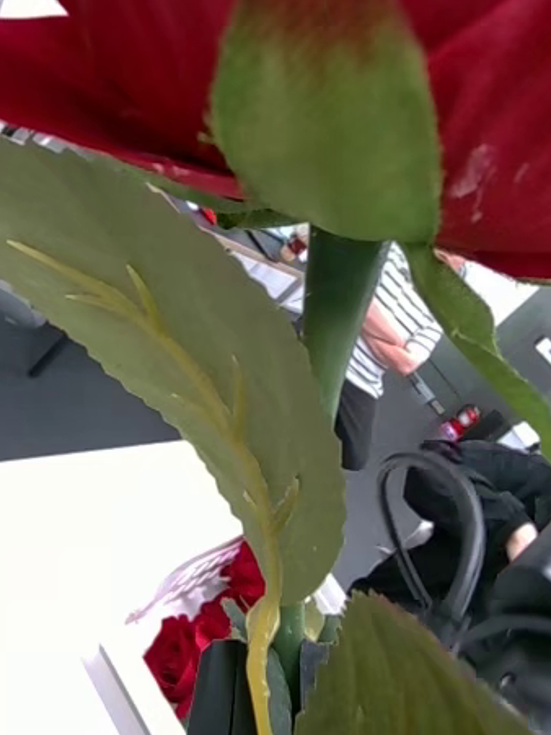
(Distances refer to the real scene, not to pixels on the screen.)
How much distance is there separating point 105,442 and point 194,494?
1.253 meters

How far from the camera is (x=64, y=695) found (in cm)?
55.2

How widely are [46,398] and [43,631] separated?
1.508 meters

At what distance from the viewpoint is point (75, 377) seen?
86.13 inches

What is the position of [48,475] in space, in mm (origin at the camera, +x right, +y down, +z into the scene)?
(-249, 118, 711)

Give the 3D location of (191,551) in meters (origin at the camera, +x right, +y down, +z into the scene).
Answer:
(-0.079, 0.174, 0.614)

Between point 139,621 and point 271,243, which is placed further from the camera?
point 271,243

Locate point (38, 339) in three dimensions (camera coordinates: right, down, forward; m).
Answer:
(-0.800, -0.095, 2.170)

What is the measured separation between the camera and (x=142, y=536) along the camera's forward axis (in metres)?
0.758

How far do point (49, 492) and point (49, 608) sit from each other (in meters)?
0.135

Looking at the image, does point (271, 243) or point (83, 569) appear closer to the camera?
point (83, 569)

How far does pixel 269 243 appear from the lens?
8.002 feet

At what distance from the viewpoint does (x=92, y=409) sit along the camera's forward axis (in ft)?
7.010

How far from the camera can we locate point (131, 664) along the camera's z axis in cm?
57.6

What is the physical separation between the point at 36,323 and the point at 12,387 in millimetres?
568

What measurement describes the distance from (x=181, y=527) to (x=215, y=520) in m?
0.075

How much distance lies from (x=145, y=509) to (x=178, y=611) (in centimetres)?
15.0

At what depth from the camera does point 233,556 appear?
2.328ft

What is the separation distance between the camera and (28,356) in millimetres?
2076

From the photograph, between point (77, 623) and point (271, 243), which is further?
point (271, 243)

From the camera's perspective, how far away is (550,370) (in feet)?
17.727
